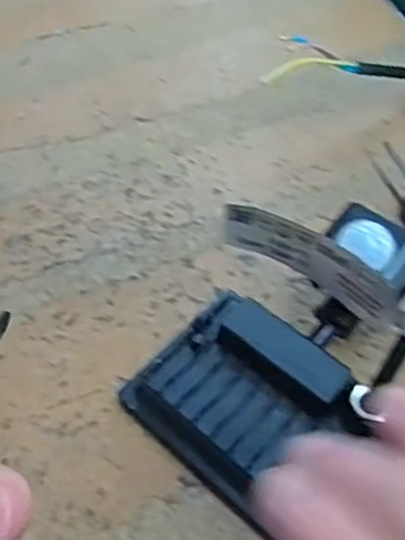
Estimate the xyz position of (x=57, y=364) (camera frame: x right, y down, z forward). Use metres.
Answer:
(-0.067, 0.043, 0.338)

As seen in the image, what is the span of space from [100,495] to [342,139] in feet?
0.768

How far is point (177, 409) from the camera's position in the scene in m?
0.303

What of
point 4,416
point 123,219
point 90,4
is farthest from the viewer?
point 90,4

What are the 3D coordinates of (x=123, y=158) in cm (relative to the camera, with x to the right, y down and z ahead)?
(-4.5, -6.4, 41.3)

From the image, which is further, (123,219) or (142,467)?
(123,219)

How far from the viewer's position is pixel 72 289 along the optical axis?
0.362 metres

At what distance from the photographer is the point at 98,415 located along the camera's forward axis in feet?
1.058

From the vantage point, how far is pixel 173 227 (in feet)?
1.246

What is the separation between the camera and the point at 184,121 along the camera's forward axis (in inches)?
16.89

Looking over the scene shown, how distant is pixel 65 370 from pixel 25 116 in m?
0.180

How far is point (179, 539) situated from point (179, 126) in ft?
0.770

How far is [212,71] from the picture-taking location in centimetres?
45.1

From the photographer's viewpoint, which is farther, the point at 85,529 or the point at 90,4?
the point at 90,4

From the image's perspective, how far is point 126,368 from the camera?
33.6cm

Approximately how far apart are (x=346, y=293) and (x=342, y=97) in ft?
0.668

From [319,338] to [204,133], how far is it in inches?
6.29

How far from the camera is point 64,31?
49.2 cm

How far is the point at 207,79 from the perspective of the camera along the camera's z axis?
1.466ft

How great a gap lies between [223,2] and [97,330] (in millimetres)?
266

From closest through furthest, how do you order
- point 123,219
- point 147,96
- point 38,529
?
1. point 38,529
2. point 123,219
3. point 147,96

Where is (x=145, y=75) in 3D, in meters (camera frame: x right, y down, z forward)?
(-0.037, -0.125, 0.457)
